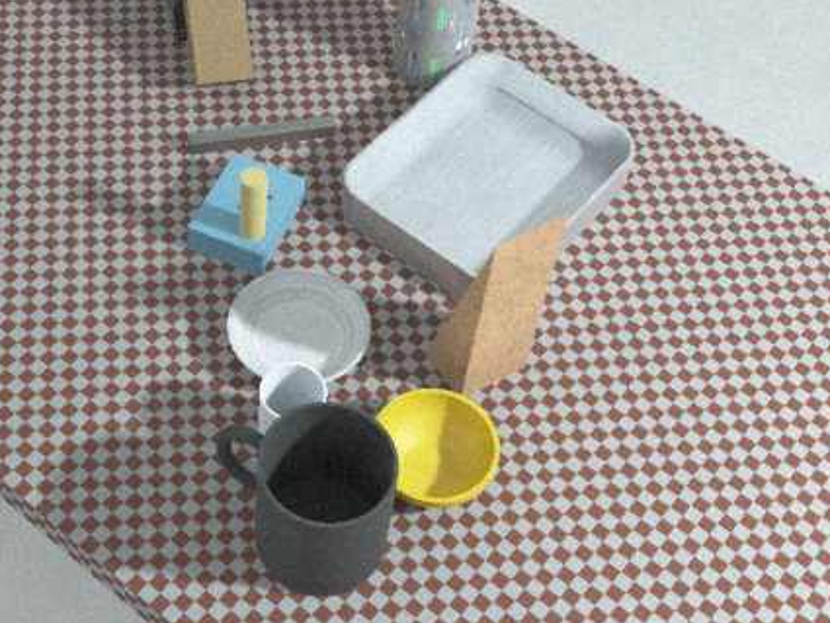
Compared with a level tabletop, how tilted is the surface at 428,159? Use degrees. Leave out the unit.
0
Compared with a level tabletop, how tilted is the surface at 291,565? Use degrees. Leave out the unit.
90
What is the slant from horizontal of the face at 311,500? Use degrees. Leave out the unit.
0
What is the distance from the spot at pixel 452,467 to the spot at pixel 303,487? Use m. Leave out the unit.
0.10
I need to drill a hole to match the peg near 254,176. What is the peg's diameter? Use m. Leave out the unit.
0.02
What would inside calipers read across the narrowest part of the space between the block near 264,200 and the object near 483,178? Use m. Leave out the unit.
0.03
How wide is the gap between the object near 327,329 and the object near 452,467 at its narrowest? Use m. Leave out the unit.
0.04
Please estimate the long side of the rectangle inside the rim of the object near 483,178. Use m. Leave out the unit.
0.20
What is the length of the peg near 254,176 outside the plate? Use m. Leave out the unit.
0.06
